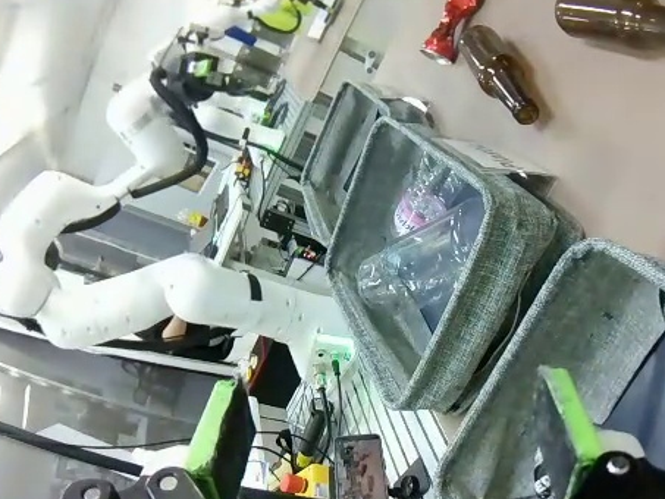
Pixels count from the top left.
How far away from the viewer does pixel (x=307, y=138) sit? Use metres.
2.38
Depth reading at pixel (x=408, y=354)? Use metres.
0.56
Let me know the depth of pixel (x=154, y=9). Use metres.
4.19
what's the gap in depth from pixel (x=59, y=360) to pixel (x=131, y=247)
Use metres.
1.57
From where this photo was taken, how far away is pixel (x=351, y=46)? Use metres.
2.37
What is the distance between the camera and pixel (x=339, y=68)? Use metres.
2.41
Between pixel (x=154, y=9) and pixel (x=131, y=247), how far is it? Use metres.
2.44
